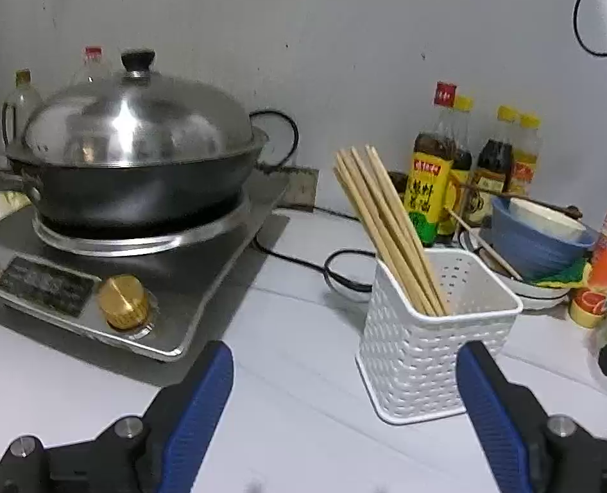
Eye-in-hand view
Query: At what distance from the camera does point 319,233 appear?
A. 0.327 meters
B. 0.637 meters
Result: B.
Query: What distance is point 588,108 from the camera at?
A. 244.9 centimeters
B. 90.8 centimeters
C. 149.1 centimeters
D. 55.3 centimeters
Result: D.
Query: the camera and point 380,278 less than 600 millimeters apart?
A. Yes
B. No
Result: A.
